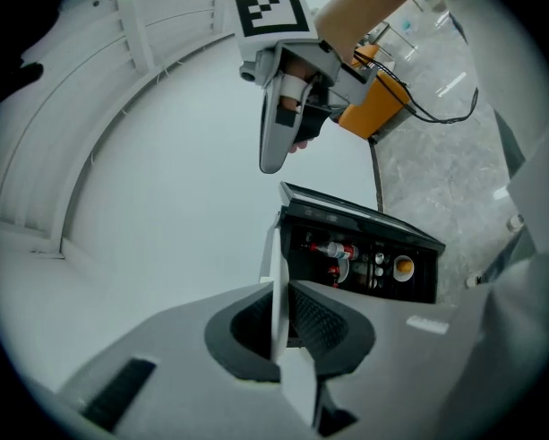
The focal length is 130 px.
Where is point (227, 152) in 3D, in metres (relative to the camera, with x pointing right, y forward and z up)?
(-0.319, 0.820, 0.447)

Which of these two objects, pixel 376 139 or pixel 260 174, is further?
pixel 376 139

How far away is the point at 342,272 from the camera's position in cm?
58.6

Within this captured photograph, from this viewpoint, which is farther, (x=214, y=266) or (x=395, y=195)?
(x=395, y=195)

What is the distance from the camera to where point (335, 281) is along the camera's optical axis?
595mm

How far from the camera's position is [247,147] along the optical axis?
857 millimetres

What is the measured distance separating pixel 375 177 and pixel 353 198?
0.443 meters

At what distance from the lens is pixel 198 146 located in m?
0.788

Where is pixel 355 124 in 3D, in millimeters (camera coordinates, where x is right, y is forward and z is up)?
(816, 1067, 976)

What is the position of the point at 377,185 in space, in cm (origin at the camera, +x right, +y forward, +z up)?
(98.0, 107.3, 33.0)

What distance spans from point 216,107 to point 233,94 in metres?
0.249

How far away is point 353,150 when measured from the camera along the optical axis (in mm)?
1081

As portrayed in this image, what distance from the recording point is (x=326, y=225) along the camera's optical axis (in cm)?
36.6

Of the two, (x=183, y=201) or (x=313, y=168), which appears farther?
(x=313, y=168)

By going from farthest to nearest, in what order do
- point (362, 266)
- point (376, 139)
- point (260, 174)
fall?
1. point (376, 139)
2. point (260, 174)
3. point (362, 266)

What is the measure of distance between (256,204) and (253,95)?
3.545 ft

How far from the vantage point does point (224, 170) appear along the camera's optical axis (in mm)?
795

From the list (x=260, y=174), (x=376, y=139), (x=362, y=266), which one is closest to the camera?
(x=362, y=266)

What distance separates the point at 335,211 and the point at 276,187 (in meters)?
0.549

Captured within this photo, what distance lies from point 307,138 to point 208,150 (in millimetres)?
872

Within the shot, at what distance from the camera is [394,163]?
0.950 metres

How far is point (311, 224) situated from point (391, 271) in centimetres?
60.5

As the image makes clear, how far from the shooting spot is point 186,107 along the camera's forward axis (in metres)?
0.823
